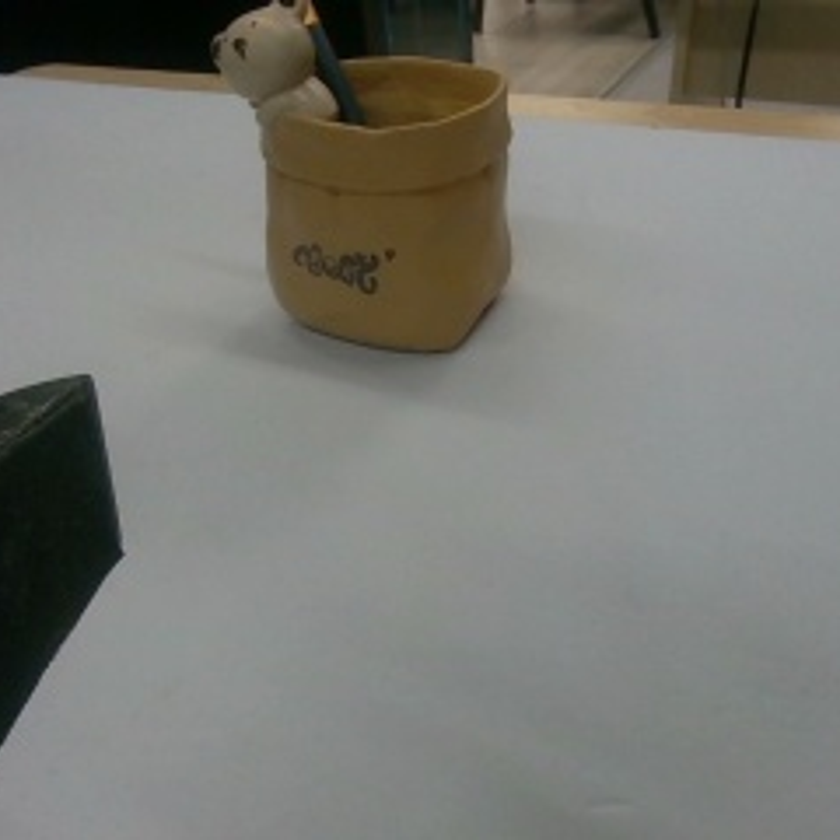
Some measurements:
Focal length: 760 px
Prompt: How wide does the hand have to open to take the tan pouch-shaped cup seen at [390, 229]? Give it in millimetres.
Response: 75 mm.

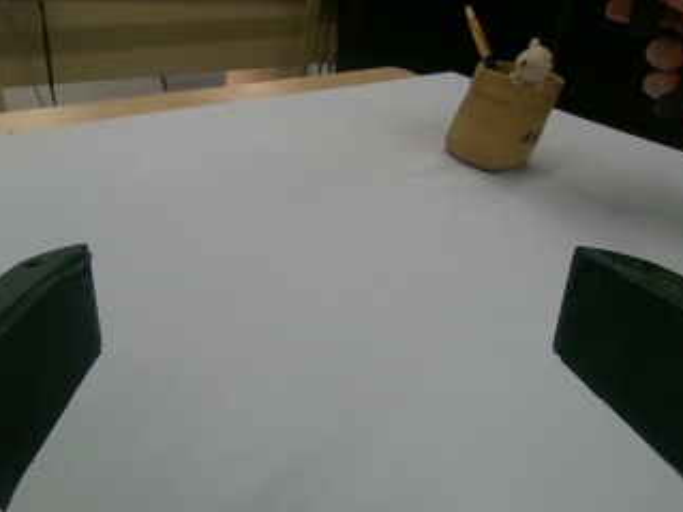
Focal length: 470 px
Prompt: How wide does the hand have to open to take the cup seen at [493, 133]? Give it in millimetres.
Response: 68 mm.

